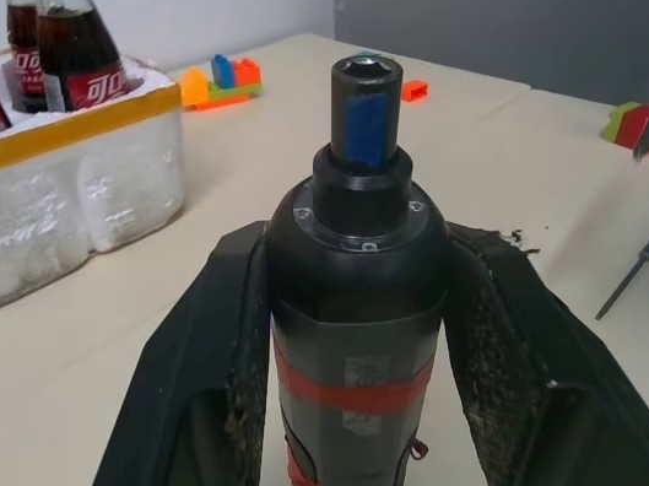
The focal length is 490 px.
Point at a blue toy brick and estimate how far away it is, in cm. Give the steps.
Position in the image: (223, 75)
Edges: (223, 55), (223, 87)
Span in pixels = 87 - 55 = 32 px
Actual span ≈ 3.5 cm
Depth = focal length × actual span / span in pixels = 490 × 3.5 / 32 = 53.6 cm
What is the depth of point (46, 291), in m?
0.293
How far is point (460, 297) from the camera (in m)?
0.080
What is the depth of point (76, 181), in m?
0.283
